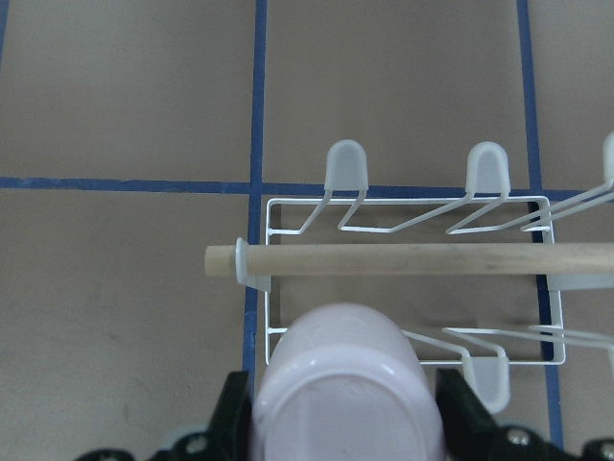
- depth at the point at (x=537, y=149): 38.0 cm.
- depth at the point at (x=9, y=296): 35.9 cm.
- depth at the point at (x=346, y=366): 13.0 cm.
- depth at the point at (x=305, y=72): 39.3 cm.
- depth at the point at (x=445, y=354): 35.0 cm.
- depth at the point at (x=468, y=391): 13.4 cm.
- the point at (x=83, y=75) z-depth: 39.3 cm.
